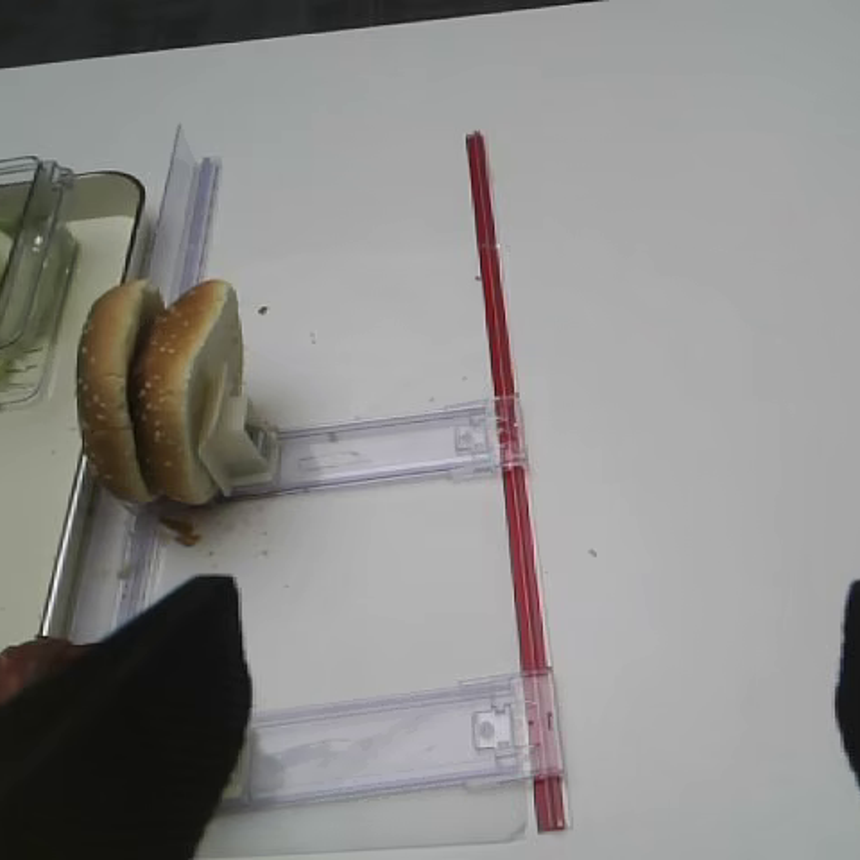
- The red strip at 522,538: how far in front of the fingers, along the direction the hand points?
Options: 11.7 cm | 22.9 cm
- 22.9 cm
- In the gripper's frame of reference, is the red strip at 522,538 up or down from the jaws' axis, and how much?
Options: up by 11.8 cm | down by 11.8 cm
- down by 11.8 cm
